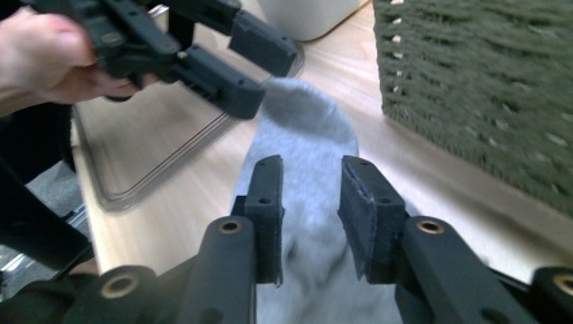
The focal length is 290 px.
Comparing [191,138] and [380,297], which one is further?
[191,138]

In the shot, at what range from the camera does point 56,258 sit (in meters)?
0.423

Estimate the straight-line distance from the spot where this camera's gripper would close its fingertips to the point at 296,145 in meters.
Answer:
0.059

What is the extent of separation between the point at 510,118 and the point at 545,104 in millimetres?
14

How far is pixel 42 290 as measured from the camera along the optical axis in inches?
10.75

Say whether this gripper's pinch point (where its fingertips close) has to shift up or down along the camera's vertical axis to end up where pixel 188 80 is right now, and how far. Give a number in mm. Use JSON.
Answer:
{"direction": "up", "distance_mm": 45}

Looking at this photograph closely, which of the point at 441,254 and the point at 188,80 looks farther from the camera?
the point at 188,80

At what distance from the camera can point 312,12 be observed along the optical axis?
0.231 metres

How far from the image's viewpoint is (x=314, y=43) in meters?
0.251

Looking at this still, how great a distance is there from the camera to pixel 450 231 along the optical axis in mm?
67

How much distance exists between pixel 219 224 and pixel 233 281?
0.061 feet

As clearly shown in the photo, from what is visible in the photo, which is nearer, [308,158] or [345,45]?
[308,158]

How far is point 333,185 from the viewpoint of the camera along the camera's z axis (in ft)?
0.503

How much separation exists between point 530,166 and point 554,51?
0.051m

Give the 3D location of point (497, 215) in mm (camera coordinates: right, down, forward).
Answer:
(95, 24, 131)

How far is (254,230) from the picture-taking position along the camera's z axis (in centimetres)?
6.8

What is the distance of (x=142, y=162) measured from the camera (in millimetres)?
237

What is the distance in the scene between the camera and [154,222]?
0.199 meters

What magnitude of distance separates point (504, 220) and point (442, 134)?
48 millimetres

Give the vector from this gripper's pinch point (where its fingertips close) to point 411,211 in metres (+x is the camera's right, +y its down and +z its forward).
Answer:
(0.053, 0.018, 0.032)

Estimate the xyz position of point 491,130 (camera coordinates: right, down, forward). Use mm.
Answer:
(87, -13, 124)

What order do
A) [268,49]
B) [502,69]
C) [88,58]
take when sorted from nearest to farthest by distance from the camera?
[502,69], [88,58], [268,49]

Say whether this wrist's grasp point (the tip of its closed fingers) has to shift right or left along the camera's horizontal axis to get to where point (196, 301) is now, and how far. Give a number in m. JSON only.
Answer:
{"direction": "left", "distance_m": 0.024}

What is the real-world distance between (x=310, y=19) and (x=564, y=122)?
0.608ft

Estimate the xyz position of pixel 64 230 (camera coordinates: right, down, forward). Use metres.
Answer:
(-0.323, 0.101, 0.423)

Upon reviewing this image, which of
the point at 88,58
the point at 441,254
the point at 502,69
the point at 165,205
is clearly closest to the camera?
the point at 441,254
